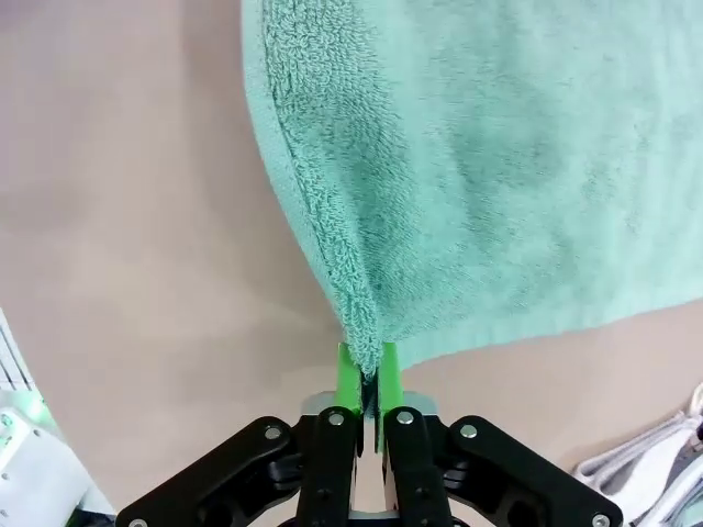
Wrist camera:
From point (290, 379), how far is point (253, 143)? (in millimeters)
117 mm
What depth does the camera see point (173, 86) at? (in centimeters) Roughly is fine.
13 cm
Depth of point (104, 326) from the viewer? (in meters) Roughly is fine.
0.17 m
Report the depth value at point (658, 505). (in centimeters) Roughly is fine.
34 cm
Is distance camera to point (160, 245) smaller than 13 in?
yes
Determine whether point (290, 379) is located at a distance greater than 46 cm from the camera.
no
